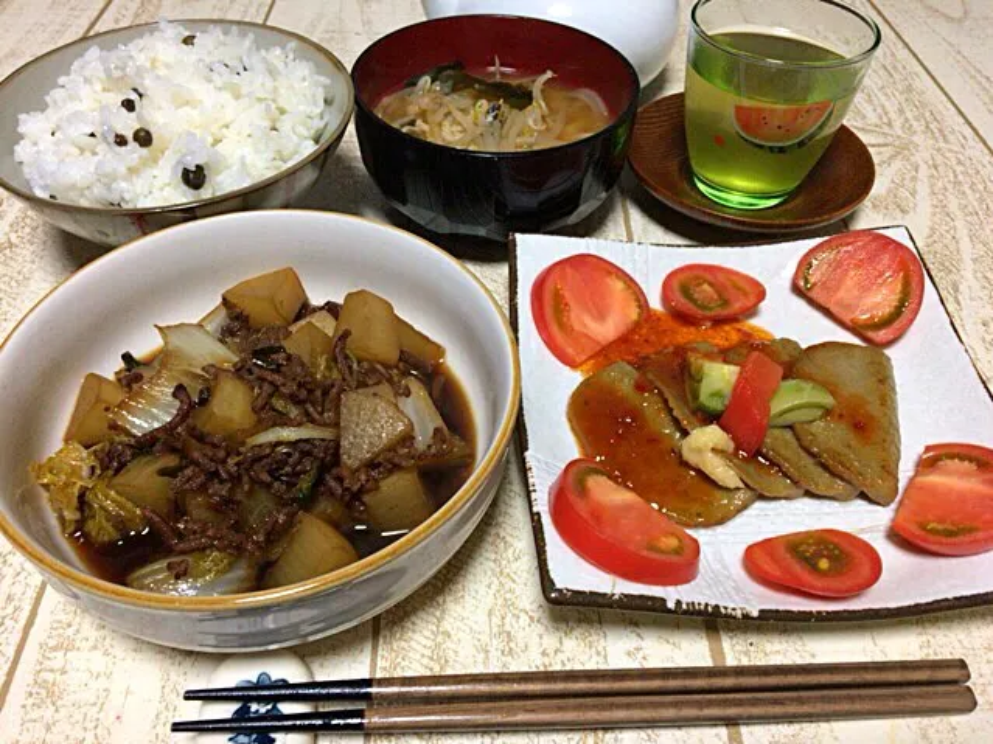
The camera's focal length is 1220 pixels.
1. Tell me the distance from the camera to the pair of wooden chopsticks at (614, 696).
That's 0.346 m.
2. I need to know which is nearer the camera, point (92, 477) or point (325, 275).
Point (92, 477) is in front.
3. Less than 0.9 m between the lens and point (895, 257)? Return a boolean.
True
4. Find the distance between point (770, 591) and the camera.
That's 0.367 m.
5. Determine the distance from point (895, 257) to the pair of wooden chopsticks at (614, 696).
It's about 0.220 m.
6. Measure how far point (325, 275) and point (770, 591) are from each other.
Just about 0.187 m.
